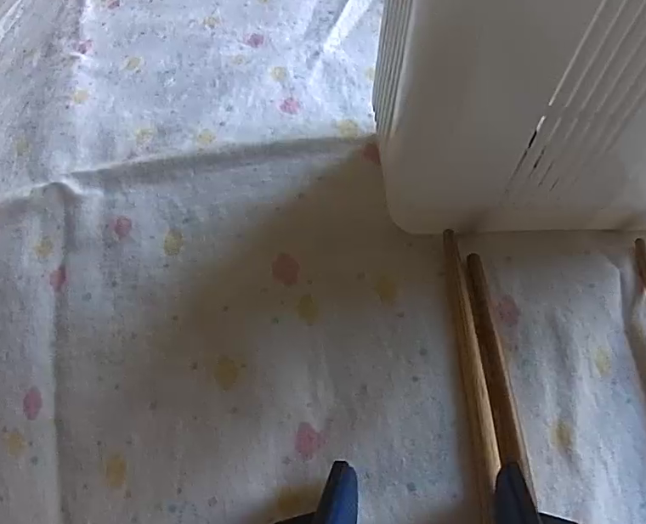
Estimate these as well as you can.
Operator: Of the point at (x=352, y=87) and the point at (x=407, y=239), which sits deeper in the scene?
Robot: The point at (x=352, y=87).
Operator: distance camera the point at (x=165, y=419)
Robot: About 133 millimeters.
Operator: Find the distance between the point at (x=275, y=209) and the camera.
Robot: About 167 millimeters.
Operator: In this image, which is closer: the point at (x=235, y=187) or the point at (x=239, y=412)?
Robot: The point at (x=239, y=412).
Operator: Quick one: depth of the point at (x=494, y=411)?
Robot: About 131 millimeters.
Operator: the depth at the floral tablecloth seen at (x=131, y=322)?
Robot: About 148 millimeters.
